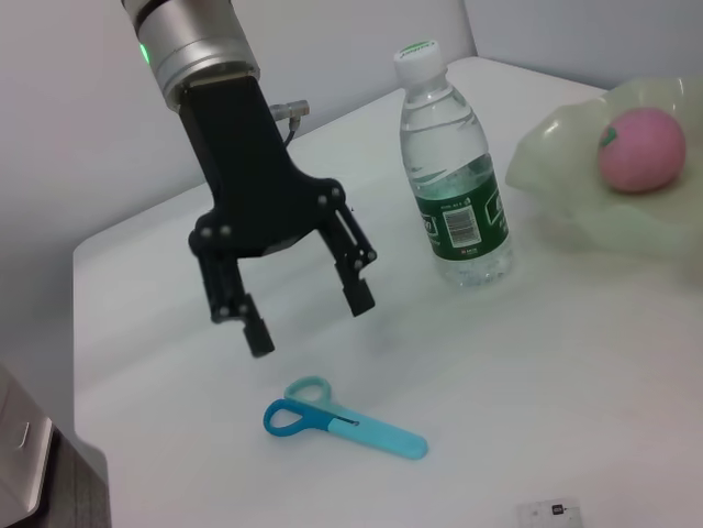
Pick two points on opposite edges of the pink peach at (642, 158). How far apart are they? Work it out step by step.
True size ≈ 6.5 cm
Edges: (642, 108), (642, 193)
Size in the image = 193 - 108 = 85 px
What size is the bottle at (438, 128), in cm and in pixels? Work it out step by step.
True size ≈ 17.8 cm
Edges: (416, 44), (479, 283)
Size in the image = √((479 - 416)² + (283 - 44)²) = 247 px
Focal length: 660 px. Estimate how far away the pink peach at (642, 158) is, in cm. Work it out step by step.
Depth = focal length · true size / size in the image = 660 · 6.5 / 85 = 50.5 cm
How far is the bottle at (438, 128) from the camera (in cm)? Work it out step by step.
Depth = focal length · true size / size in the image = 660 · 17.8 / 247 = 47.6 cm
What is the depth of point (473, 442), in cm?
38.6
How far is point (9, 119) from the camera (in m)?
0.781
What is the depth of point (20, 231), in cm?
84.2
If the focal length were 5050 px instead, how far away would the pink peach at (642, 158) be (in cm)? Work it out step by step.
Depth = focal length · true size / size in the image = 5050 · 6.5 / 85 = 386.2 cm
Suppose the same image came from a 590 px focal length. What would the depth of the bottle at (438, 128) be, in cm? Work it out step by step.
Depth = focal length · true size / size in the image = 590 · 17.8 / 247 = 42.5 cm
